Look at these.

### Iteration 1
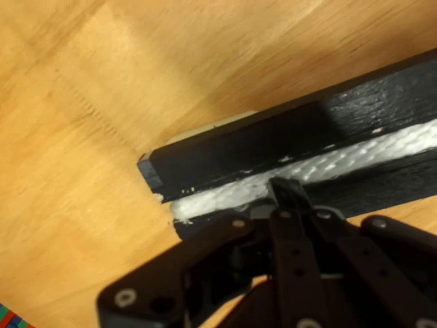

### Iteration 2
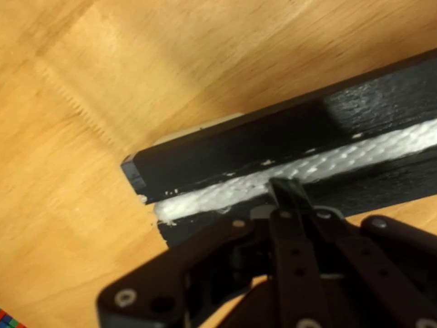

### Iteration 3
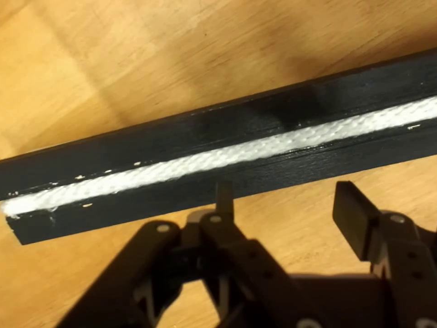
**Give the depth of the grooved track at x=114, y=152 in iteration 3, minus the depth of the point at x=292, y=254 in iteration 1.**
13.6 centimeters

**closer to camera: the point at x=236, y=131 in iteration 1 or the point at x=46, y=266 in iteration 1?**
the point at x=236, y=131 in iteration 1

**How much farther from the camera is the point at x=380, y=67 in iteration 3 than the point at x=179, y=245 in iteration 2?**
9.3 centimeters

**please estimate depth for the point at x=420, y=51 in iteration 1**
18.7 centimeters

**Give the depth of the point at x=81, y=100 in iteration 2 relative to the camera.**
22.3 centimeters

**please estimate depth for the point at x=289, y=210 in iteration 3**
30.8 centimeters

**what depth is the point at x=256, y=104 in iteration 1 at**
21.1 centimeters

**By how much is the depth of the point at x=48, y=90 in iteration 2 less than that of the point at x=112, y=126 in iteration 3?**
6.2 centimeters

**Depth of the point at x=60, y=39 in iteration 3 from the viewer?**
25.9 centimeters

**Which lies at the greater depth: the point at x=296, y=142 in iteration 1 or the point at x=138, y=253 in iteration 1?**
the point at x=138, y=253 in iteration 1

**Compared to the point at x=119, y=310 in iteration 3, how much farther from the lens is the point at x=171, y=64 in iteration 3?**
18.1 centimeters

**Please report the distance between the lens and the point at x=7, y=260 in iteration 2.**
29.5 centimeters

